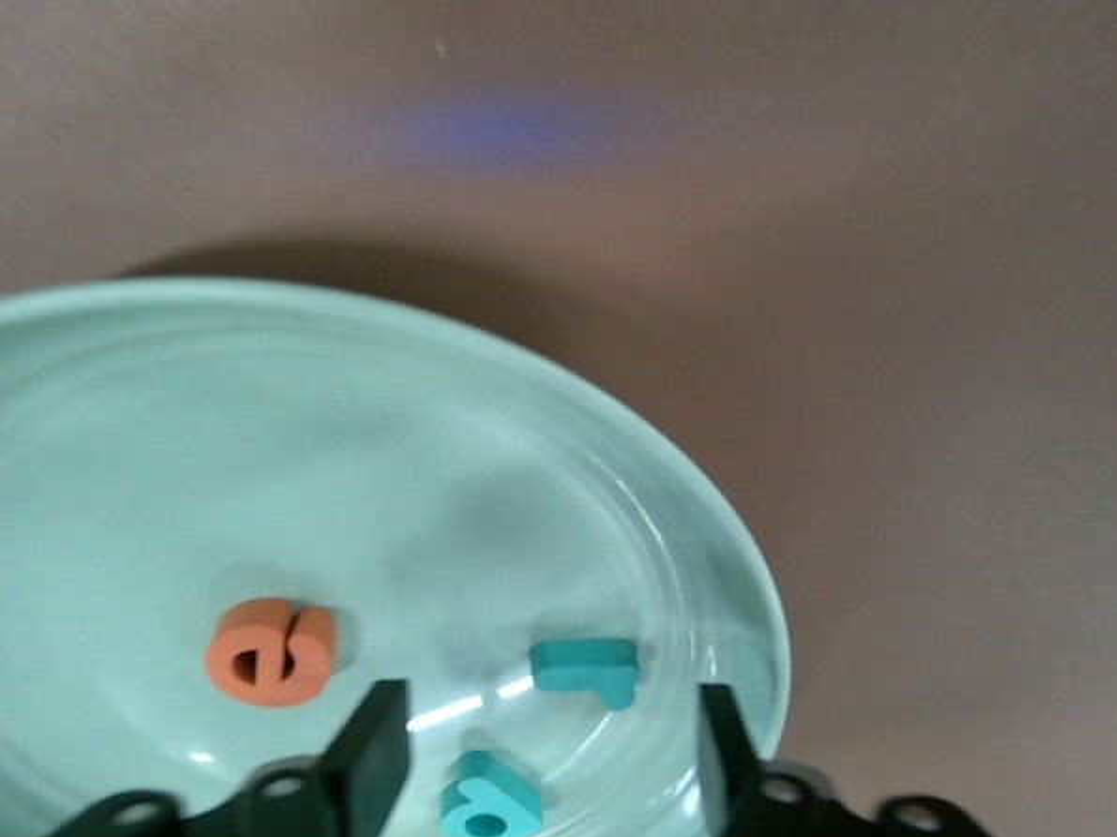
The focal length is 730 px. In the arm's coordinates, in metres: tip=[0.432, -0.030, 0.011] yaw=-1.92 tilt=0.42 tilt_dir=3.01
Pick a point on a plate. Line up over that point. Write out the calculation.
Plate: pixel (222, 441)
Spot straight below the gripper: (555, 692)
Offset right in the picture ≈ -0.058 m
Offset up in the picture ≈ 0.071 m
Picture right, in the arm's axes = (cos(yaw), sin(yaw)) = (cos(-1.92), sin(-1.92)) = (-0.342, -0.940)
Picture up, in the arm's axes = (-sin(yaw), cos(yaw)) = (0.940, -0.342)
Move = offset right * picture right + offset up * picture up = -0.058 * (-0.342, -0.940) + 0.071 * (0.940, -0.342) = (0.087, 0.030) m
New position = tip + move = (0.432, -0.030) + (0.087, 0.030) = (0.519, 0.000) m
Length of the move = sqrt(0.087^2 + 0.030^2) = 0.092 m
Lined up to begin with (within 0.02 m)? 0.092 >= 0.02, so no
